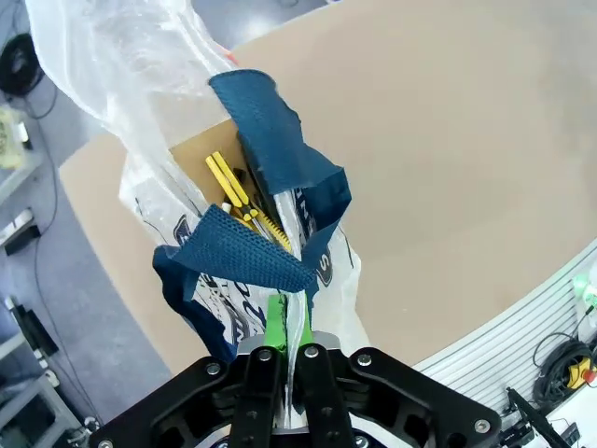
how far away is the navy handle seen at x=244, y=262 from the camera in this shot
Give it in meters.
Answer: 0.116
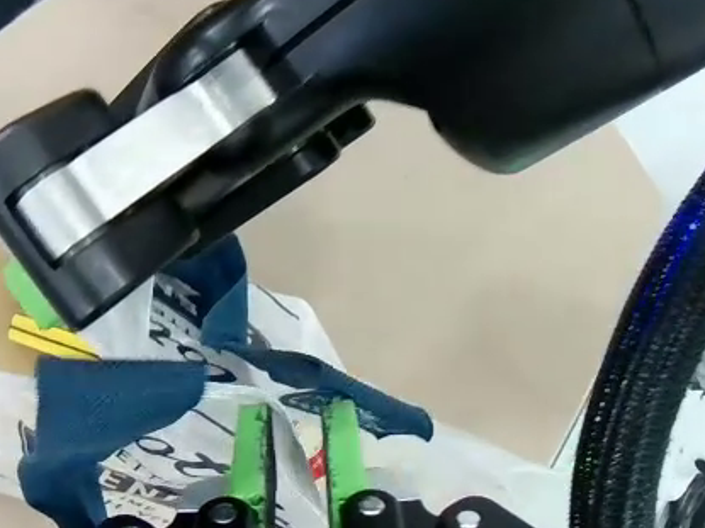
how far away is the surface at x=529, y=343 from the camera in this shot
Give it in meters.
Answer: 0.554
